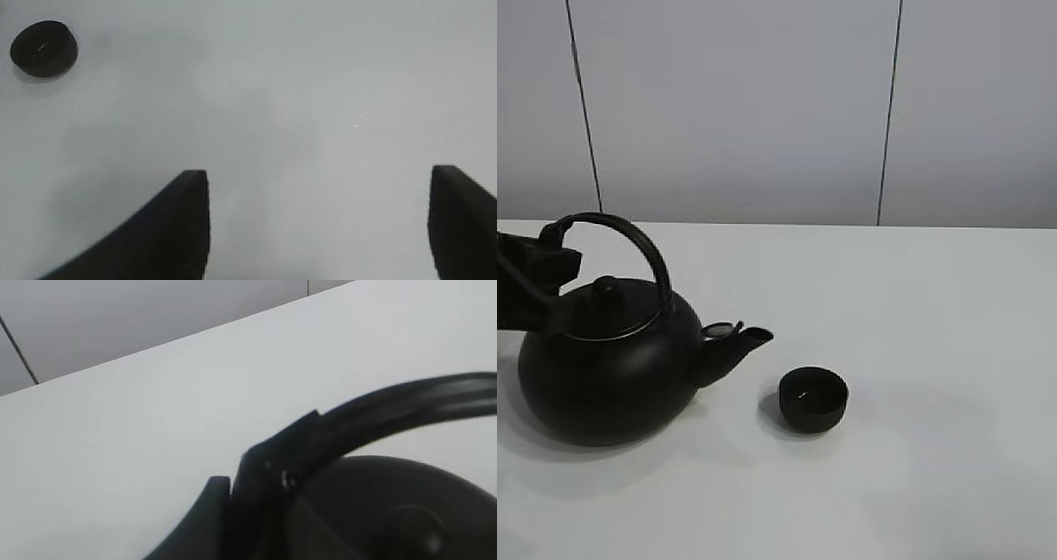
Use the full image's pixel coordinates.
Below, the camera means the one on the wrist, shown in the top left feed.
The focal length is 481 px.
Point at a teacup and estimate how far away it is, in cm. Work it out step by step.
Pixel: (43, 47)
Endpoints: (31, 25), (57, 76)
Span in pixels = sqrt((57 - 31)**2 + (76 - 25)**2) = 57 px
True span ~ 4.8 cm
Distance = focal length * true span / span in pixels = 481 * 4.8 / 57 = 40.5 cm
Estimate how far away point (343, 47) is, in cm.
41.6
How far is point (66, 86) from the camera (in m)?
0.40
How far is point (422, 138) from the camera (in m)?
0.37
